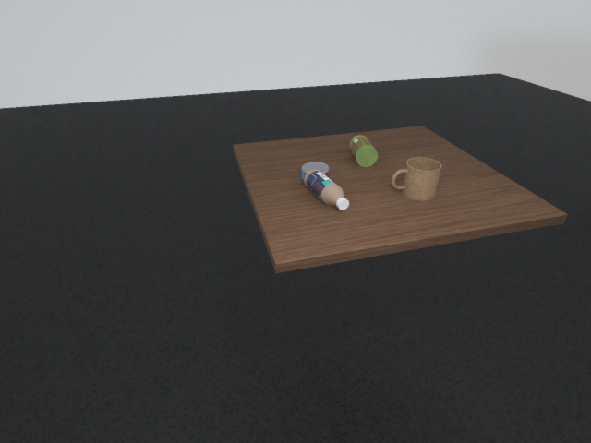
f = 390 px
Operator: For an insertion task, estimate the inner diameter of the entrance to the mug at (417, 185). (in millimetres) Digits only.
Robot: 84
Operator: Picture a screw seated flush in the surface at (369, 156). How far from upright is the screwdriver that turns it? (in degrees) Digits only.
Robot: 90
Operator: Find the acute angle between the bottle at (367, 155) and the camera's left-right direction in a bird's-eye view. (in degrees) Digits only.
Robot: 85
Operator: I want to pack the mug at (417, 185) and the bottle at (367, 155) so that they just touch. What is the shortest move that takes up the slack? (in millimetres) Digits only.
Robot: 151
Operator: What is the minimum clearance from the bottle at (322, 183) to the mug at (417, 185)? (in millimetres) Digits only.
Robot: 141
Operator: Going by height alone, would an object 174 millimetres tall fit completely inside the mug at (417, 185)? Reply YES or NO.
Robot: NO
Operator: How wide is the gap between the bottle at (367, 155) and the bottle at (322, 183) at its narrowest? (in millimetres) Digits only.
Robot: 168
